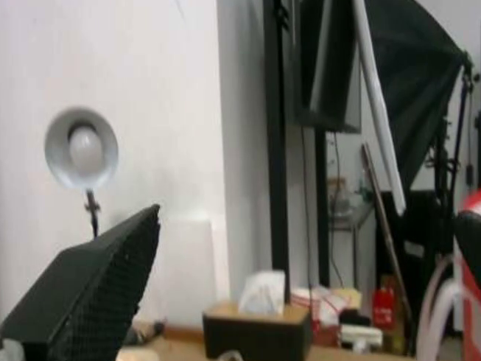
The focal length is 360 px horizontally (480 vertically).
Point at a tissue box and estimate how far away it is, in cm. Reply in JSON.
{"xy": [268, 340], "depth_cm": 75.8}
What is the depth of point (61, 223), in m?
1.099
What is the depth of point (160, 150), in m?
0.944
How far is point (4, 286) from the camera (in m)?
1.221
